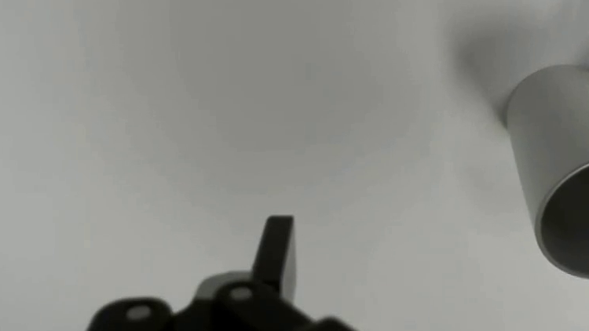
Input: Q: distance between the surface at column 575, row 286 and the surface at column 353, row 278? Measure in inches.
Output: 7.6 in
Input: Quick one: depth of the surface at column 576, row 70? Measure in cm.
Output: 35.5 cm
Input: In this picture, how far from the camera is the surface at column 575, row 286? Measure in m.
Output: 0.480 m
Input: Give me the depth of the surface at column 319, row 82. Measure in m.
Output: 0.404 m
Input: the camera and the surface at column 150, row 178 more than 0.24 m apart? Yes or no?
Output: yes
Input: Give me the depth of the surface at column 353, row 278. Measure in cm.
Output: 50.7 cm
